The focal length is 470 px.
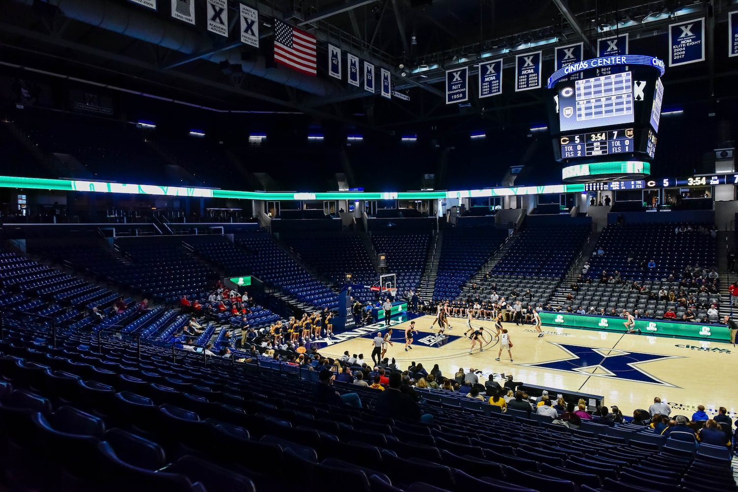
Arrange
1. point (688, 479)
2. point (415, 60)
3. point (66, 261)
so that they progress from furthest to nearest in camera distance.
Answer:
point (415, 60)
point (66, 261)
point (688, 479)

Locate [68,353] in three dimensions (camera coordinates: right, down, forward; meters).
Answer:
(-4.82, 1.72, 7.46)

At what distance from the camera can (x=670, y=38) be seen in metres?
17.3

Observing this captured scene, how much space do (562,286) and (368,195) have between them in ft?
61.0

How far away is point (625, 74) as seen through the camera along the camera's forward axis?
1591 cm

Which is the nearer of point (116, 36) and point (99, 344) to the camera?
point (99, 344)

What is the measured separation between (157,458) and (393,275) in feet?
103

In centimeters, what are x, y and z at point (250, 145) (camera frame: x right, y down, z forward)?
(-1082, -920, 4253)

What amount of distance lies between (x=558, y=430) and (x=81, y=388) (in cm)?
856

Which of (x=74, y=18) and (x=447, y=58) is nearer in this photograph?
(x=74, y=18)

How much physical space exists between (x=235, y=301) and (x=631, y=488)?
73.3 feet

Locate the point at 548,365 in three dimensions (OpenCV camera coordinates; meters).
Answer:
(6.89, 4.60, 17.88)

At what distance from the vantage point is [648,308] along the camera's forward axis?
971 inches

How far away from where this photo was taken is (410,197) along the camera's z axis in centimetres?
4203

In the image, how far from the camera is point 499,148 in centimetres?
4412

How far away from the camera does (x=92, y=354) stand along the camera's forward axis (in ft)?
26.7

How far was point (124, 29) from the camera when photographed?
18.9m

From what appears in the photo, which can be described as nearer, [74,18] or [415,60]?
[74,18]

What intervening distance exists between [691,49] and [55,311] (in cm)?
2415

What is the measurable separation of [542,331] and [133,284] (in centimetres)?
2068

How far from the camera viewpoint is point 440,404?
35.8 ft

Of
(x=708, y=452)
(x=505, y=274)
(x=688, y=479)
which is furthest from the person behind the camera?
(x=505, y=274)

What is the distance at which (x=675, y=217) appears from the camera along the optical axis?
108ft
